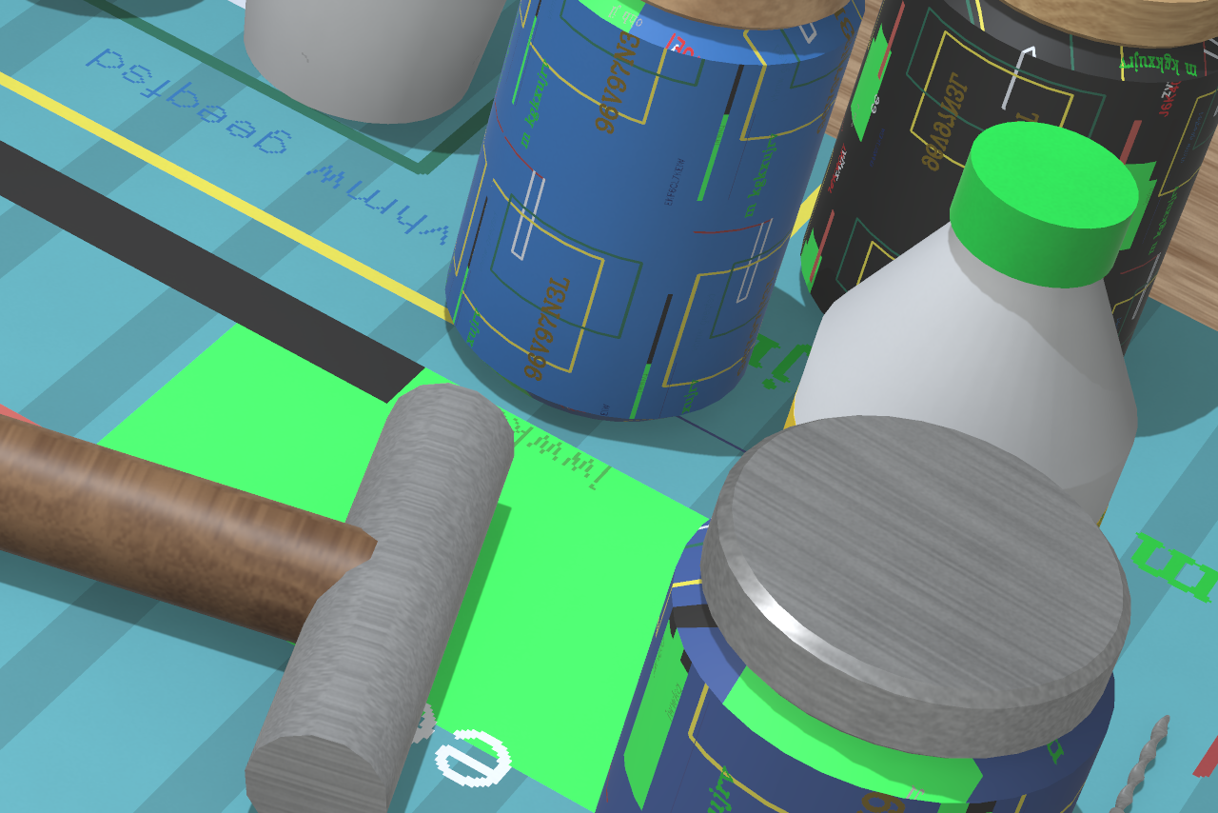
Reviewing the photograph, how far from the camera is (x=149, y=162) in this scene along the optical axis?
89.9cm

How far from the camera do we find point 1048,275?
0.695 m

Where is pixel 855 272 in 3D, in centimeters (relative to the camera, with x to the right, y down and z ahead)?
(5.4, -2.9, 89.1)

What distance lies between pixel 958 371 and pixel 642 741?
8.6 centimetres

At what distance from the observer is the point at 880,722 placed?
2.100 feet

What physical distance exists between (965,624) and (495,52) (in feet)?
1.133

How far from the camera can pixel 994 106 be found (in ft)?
2.787

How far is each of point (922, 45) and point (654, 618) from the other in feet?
0.446

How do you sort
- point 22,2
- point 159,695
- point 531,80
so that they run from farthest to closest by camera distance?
point 22,2, point 531,80, point 159,695

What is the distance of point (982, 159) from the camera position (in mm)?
698

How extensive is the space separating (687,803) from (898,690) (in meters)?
0.049

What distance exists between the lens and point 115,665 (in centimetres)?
77.4

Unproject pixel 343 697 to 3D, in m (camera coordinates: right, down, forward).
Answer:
(-0.048, 0.053, 0.743)

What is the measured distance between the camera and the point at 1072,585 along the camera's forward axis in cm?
66.4

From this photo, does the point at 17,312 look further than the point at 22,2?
No

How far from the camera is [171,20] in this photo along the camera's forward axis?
942mm

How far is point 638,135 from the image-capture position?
2.670 feet

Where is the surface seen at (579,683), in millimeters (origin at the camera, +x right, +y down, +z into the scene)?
(-6, 54, 801)

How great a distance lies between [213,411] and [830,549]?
217mm

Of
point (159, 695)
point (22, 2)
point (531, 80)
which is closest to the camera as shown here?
point (159, 695)

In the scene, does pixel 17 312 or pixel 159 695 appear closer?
pixel 159 695

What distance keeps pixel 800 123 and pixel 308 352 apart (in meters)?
0.118

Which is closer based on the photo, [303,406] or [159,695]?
[159,695]
